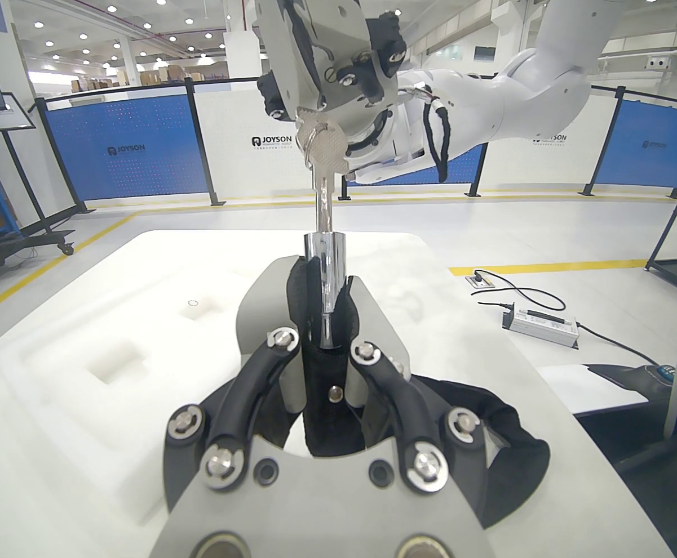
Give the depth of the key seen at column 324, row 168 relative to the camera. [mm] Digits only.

118

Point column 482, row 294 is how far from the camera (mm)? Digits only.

1437

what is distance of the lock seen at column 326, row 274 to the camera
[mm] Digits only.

118

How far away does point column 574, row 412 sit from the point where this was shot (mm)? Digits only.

475

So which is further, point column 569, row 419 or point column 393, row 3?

point column 393, row 3

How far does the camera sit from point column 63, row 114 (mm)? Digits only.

2295

